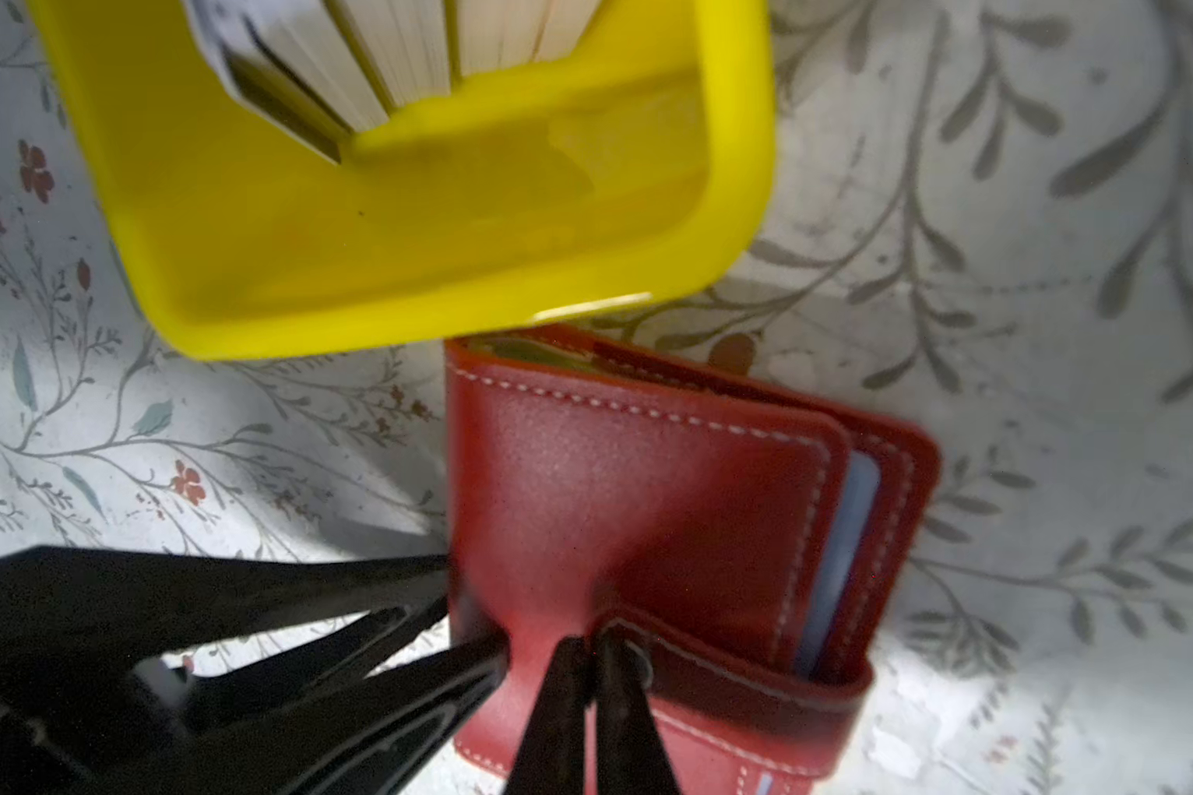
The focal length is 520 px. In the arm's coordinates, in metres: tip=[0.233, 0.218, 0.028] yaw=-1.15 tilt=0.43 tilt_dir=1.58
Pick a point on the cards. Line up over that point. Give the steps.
Cards: at (399, 9)
Spot straight below the gripper: (627, 587)
Error right in the picture: about -0.015 m
Error up in the picture: about 0.094 m
Picture right, in the arm's axes = (cos(yaw), sin(yaw)) = (cos(-1.15), sin(-1.15)) = (0.408, -0.913)
Picture up, in the arm's axes = (-sin(yaw), cos(yaw)) = (0.913, 0.408)
Move = error right * picture right + error up * picture up = -0.015 * (0.408, -0.913) + 0.094 * (0.913, 0.408) = (0.080, 0.052) m
Target = tip + move = (0.233, 0.218) + (0.080, 0.052) = (0.313, 0.270) m
Length of the move = sqrt(0.080^2 + 0.052^2) = 0.095 m
Lined up already (within 0.02 m)? 0.095 >= 0.02, so no
